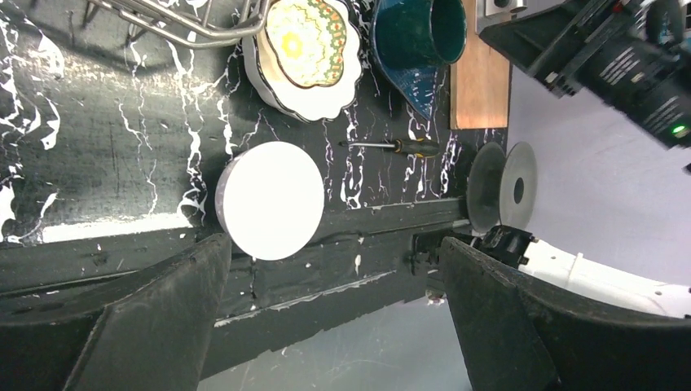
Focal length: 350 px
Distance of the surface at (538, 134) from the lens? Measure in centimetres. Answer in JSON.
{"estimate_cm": 77.7}
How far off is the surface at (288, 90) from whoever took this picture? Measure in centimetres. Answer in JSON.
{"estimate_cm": 33.2}
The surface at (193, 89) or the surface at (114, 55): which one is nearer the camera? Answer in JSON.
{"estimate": "surface at (114, 55)"}
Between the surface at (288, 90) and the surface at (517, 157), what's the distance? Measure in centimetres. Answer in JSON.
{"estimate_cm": 54.8}
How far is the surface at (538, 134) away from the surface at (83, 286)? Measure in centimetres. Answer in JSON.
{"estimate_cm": 84.4}
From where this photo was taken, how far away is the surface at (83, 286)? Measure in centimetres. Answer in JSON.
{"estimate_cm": 27.7}
